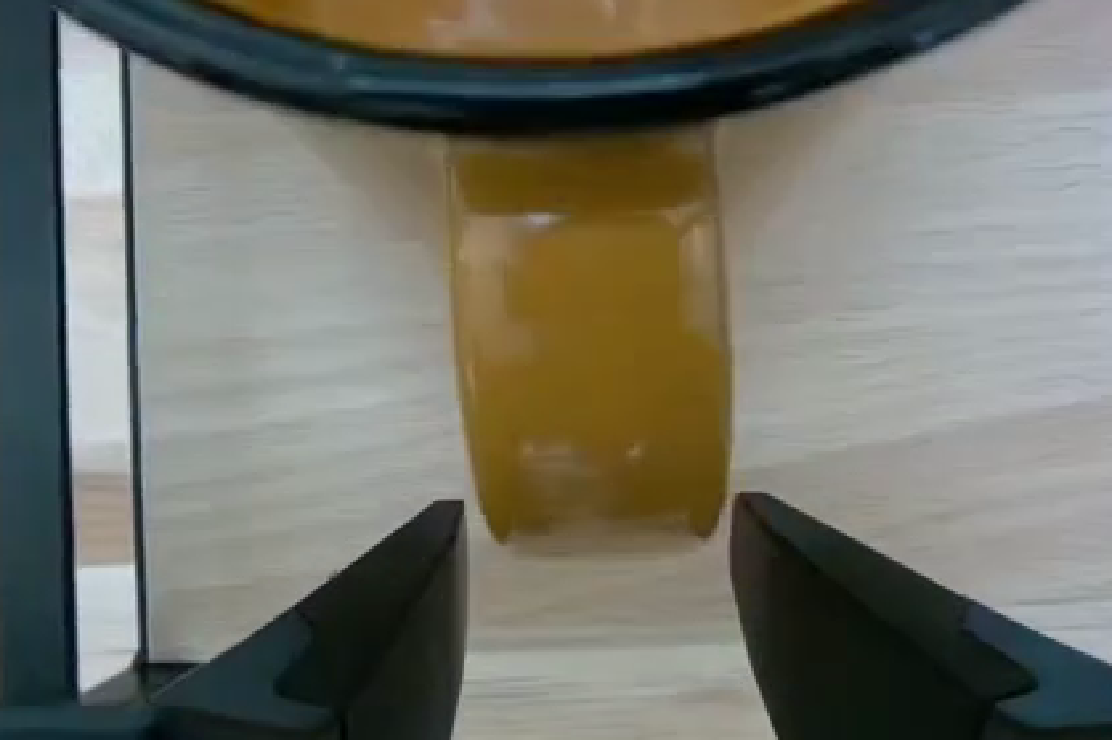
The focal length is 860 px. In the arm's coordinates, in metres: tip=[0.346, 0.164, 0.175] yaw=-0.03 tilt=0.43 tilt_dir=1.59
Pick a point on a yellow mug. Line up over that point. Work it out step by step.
Yellow mug: at (585, 364)
Going straight down, the gripper lands at: (582, 517)
Gap right in the picture ~ -0.003 m
Gap up in the picture ~ 0.019 m
Picture right, in the arm's axes = (cos(yaw), sin(yaw)) = (cos(-0.03), sin(-0.03)) = (1.000, -0.030)
Picture up, in the arm's axes = (-sin(yaw), cos(yaw)) = (0.030, 1.000)
Move = gap right * picture right + gap up * picture up = -0.003 * (1.000, -0.030) + 0.019 * (0.030, 1.000) = (-0.002, 0.019) m
Goal = tip + move = (0.346, 0.164) + (-0.002, 0.019) = (0.344, 0.183) m
Length of the move = sqrt((-0.002)**2 + 0.019**2) = 0.019 m
Already lined up (within 0.02 m)? 0.019 < 0.02, so yes
